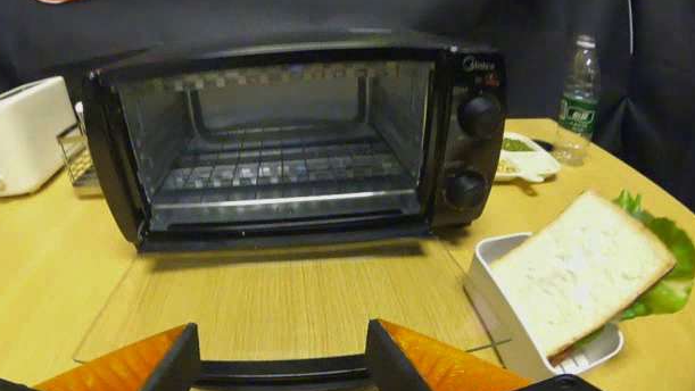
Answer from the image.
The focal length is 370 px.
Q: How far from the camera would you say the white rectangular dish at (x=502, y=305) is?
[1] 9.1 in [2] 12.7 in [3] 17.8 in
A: 1
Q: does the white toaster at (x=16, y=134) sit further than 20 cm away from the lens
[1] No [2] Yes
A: 2
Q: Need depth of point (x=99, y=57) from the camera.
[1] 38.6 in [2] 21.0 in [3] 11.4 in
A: 2
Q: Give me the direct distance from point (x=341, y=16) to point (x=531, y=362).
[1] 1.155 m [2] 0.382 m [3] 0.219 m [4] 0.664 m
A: 4
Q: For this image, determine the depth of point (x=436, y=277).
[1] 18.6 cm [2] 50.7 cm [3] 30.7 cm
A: 3
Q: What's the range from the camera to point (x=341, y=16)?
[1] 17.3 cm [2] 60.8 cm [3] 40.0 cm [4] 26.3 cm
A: 2
